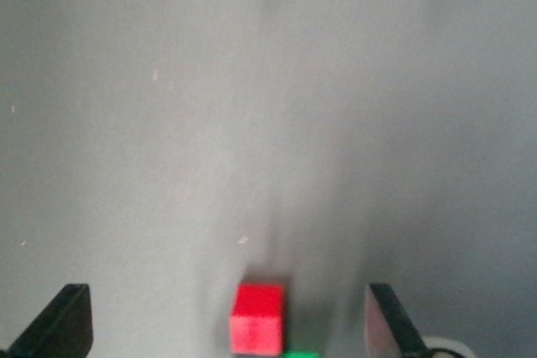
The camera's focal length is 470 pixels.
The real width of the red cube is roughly 3.7 centimeters.
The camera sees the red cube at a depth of 33.6 centimeters.
